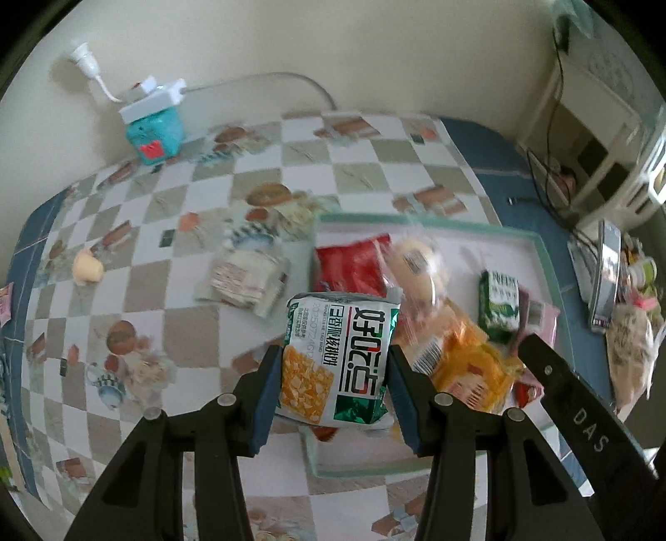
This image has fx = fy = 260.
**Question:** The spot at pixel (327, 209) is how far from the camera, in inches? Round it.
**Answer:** 11

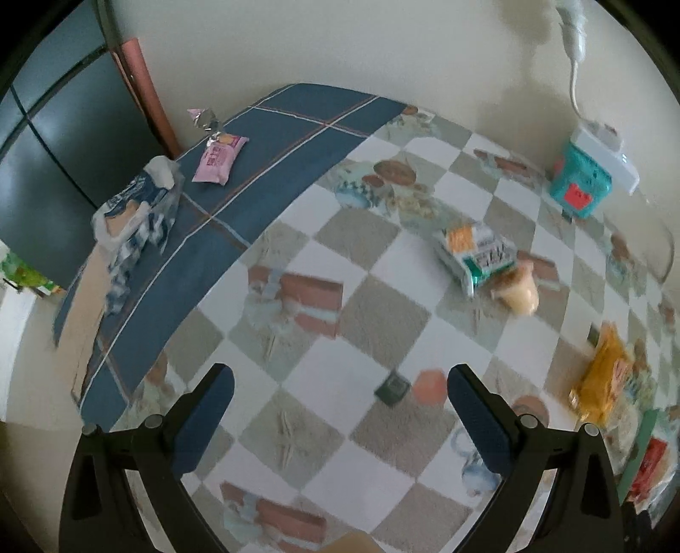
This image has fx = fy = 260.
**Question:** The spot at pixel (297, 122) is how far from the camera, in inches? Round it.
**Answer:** 14

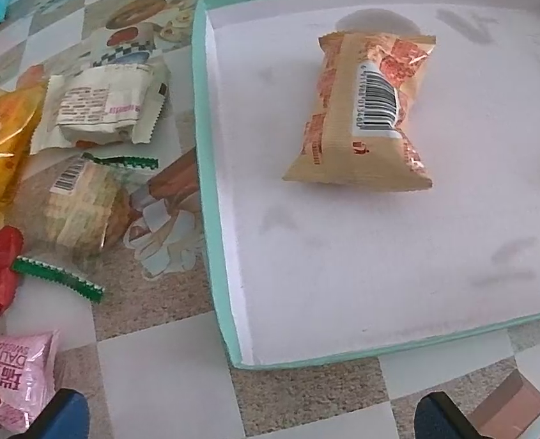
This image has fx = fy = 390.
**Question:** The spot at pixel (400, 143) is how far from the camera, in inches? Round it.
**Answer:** 6

